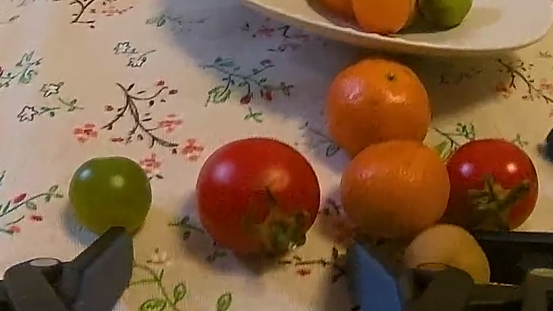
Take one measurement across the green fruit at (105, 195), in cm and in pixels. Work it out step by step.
True span ~ 2.8 cm
Opposite edges: (68, 197), (152, 193)
Span in pixels = sqrt((152 - 68)**2 + (197 - 193)**2) = 84 px
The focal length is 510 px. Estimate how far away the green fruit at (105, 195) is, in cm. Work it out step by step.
Depth = focal length * true span / span in pixels = 510 * 2.8 / 84 = 17.0 cm
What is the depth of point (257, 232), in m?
0.15
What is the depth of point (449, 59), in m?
0.25
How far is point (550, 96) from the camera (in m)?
0.23
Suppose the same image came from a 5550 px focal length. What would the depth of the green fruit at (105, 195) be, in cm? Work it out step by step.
Depth = focal length * true span / span in pixels = 5550 * 2.8 / 84 = 185.0 cm
